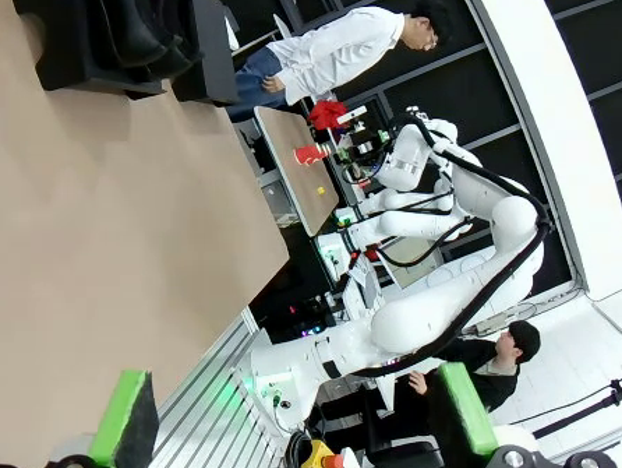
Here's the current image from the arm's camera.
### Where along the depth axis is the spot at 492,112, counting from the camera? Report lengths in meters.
3.996

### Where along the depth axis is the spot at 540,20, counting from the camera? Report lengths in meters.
3.527

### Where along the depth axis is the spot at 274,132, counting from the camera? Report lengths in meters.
2.151

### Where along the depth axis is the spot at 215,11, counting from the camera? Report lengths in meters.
1.021

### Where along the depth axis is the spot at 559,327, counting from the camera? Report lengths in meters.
3.681

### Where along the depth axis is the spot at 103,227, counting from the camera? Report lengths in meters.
0.559

